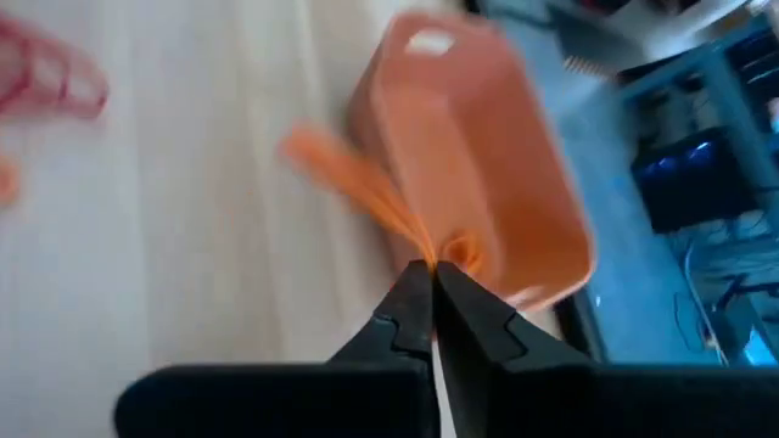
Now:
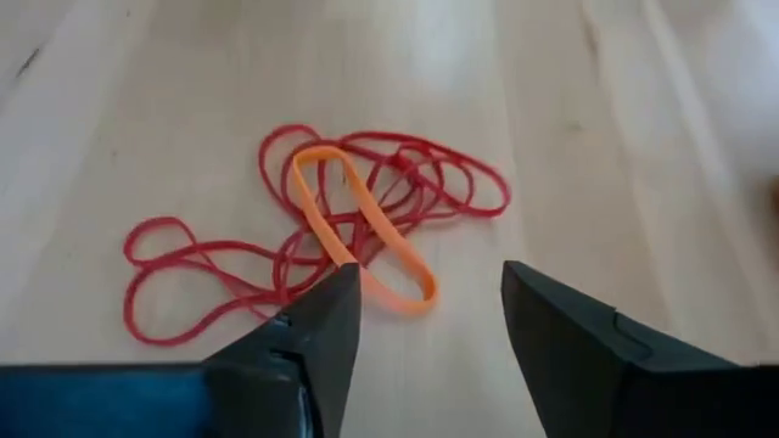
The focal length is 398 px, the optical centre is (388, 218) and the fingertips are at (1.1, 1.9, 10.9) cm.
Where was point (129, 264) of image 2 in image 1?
out of view
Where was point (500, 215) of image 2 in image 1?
[101, 114]
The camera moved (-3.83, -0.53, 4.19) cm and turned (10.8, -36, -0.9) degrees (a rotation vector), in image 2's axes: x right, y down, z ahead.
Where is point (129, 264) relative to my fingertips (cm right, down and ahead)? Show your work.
Match in image 1: out of view, so can't triangulate
Estimated depth ≈ 15.1 cm
Right of the camera = (x − centre x) × depth / focal length = (129 − 388) × 15.1 / 398 = -9.8 cm
Down from the camera = (y − centre y) × depth / focal length = (264 − 218) × 15.1 / 398 = 1.7 cm
From the fingertips = (right, down, depth) − fingertips = (-9.8, 1.7, 15.1) − (1.1, 1.9, 10.9) = (-10.9, -0.2, 4.2) cm
Would the fingertips close on that exact spot? no
